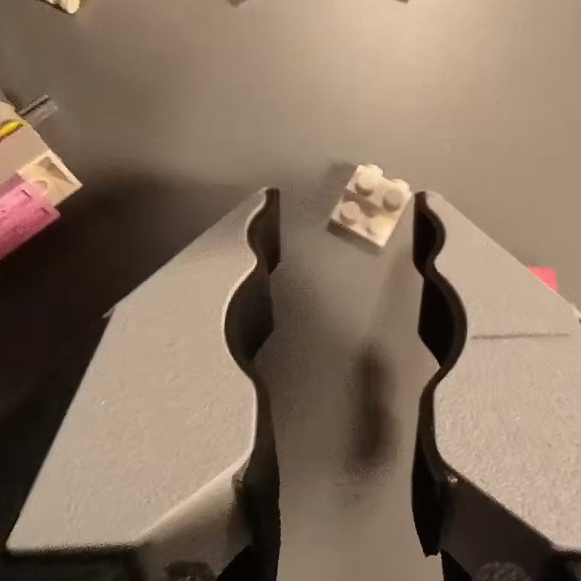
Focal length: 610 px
If I'm looking through this camera, how far away is the cream brick seen at column 369, row 204?
=> roughly 157 millimetres
Range to the point at column 528, row 376?
=> roughly 82 millimetres
Range to the point at column 153, row 188?
=> roughly 160 millimetres
whether the point at column 220, row 171 is farther from the viewer than the point at column 55, row 437
=> yes
What's the distance from my viewpoint to the point at column 32, row 113?
=> roughly 149 millimetres
What depth does the camera see the point at column 356, row 240 at?
=> roughly 160 millimetres
